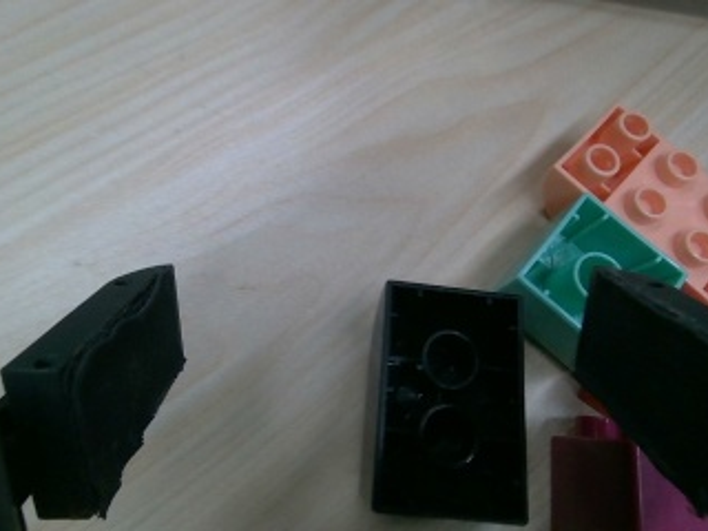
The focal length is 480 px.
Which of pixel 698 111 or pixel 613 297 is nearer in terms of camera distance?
pixel 613 297

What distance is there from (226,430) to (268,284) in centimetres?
3.8

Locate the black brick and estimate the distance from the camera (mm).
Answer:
(448,401), 104 mm

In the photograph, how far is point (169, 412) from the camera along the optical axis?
0.116m

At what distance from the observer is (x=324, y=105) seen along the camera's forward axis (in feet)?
0.490

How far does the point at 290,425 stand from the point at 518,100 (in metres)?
0.123

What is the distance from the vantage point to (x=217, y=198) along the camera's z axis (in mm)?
136

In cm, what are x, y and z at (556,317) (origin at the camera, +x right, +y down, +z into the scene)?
(4.7, 1.2, 11.4)

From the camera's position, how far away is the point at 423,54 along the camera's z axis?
0.160 metres

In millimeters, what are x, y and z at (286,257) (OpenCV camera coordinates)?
(-19, -2, 132)

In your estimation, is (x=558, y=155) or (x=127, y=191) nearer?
(x=127, y=191)

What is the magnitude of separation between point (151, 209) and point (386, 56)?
89 millimetres

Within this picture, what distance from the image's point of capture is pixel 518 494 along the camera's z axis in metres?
0.098

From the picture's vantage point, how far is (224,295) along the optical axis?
0.127 metres

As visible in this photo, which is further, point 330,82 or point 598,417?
point 330,82

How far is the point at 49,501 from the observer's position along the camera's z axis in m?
0.062

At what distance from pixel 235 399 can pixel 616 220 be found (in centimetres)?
10.5

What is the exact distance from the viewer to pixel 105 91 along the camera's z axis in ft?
0.466

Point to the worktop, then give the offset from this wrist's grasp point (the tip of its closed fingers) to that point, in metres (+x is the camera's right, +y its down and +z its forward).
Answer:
[202, 167], offset (-0.050, -0.036, 0.024)
